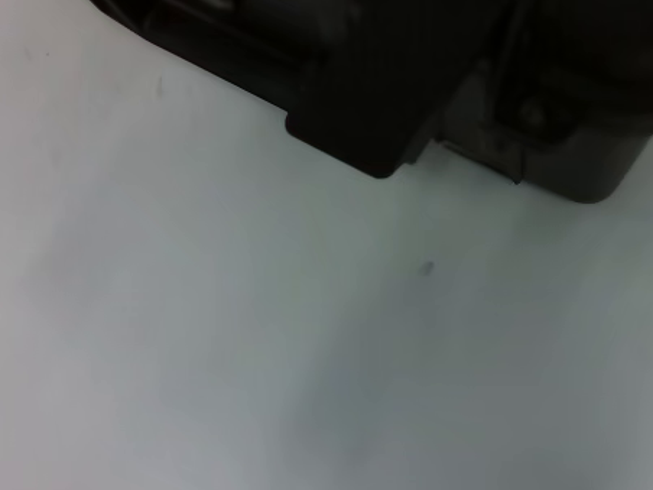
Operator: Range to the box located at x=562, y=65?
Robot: 19.5 cm
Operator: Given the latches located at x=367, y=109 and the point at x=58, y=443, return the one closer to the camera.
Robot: The latches located at x=367, y=109
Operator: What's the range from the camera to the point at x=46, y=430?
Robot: 29.4 cm
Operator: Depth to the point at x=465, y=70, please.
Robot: 18.0 cm
